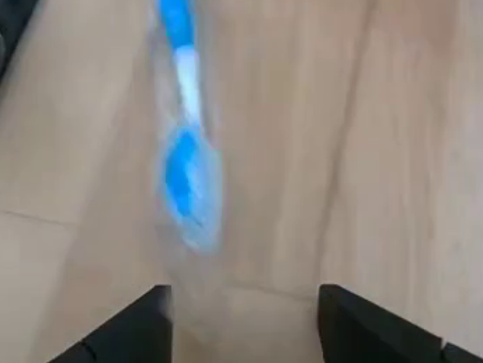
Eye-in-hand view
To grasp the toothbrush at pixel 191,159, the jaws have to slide left.
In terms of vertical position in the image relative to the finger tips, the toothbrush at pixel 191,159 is further up.
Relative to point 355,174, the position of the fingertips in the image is lower.
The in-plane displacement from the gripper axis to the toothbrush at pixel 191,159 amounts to 1 cm to the left and 3 cm up.
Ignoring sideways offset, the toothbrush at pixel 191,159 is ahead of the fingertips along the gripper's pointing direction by 3 cm.
